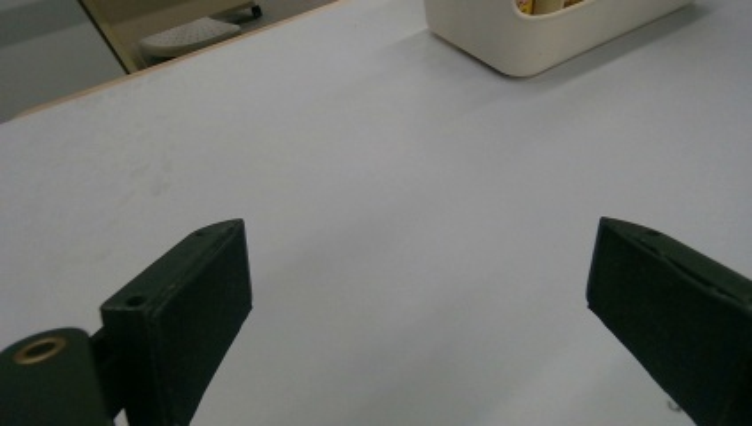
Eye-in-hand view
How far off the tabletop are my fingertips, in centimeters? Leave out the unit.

7

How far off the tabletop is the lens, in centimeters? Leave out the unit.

16

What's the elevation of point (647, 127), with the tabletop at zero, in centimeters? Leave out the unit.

0

